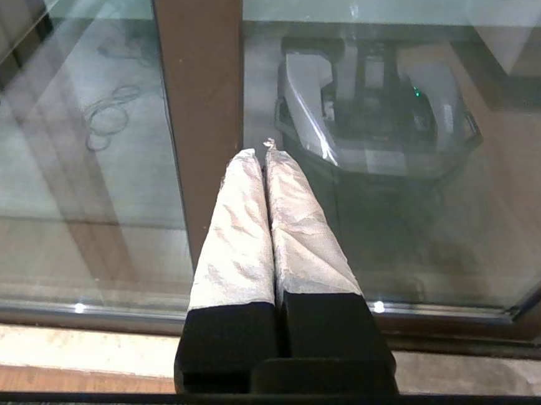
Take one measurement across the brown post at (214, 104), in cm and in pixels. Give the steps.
Physical size: about 9.1 cm
Opposite edges: (169, 111), (242, 101)
Size in the image = sqrt((242 - 169)^2 + (111 - 101)^2) = 74 px
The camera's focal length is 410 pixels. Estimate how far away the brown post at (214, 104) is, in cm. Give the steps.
Distance from the camera = focal length * physical size / size in the image = 410 * 9.1 / 74 = 50.4 cm
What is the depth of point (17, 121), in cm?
60.4
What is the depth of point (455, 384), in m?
0.922
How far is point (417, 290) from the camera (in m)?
0.899
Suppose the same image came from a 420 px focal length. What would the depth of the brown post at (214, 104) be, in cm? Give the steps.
Distance from the camera = focal length * physical size / size in the image = 420 * 9.1 / 74 = 51.6 cm
